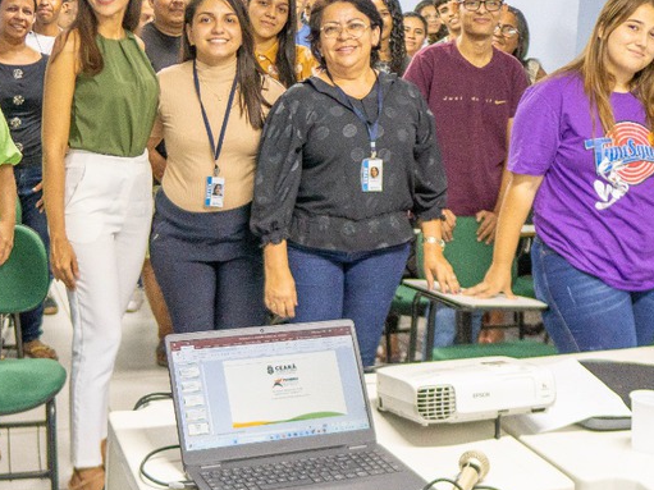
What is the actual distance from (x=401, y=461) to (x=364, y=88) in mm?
1236

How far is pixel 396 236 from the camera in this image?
276cm

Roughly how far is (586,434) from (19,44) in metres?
3.10

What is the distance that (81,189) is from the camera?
9.15 feet

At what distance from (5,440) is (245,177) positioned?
1.42 meters

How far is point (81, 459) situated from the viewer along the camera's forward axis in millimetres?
2951

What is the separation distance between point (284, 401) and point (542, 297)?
1.24m

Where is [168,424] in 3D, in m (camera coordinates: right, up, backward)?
(-0.30, -0.34, -1.92)

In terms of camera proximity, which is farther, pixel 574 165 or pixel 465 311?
pixel 465 311

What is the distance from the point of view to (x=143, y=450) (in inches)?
70.9

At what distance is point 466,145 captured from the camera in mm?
3840

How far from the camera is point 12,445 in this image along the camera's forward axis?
11.5 feet

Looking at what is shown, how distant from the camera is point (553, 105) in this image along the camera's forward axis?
272 cm

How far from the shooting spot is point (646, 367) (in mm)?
2234

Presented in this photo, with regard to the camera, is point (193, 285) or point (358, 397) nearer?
point (358, 397)

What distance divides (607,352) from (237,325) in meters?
1.04

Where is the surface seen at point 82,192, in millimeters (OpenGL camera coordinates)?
(-670, 144, -2786)

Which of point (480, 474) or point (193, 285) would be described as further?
point (193, 285)

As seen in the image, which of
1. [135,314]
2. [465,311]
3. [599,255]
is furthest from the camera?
[135,314]

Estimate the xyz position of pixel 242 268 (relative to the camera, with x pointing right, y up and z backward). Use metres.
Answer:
(-0.24, -0.06, -2.88)

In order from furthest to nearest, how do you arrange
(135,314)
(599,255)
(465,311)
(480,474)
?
(135,314), (465,311), (599,255), (480,474)

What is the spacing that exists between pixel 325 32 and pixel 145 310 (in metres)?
2.96

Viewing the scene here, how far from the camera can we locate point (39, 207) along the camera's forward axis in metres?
4.01
